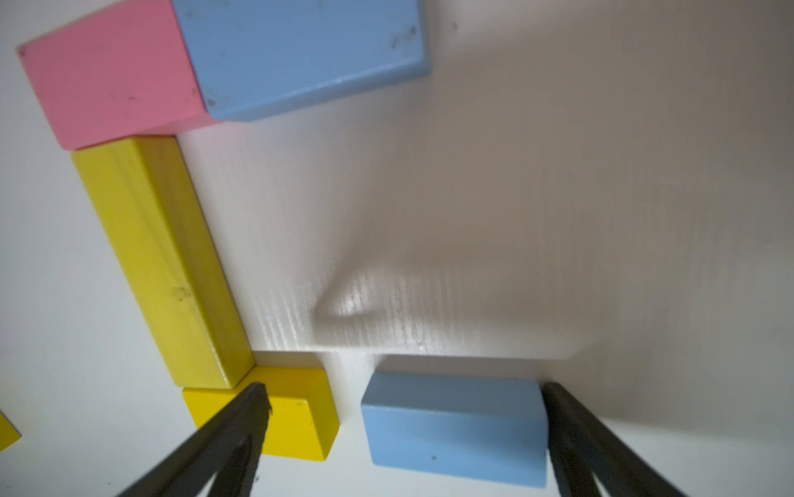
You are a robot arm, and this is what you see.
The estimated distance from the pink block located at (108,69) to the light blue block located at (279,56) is 0.05 m.
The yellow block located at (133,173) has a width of 0.03 m.
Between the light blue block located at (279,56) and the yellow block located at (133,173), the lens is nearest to the light blue block.
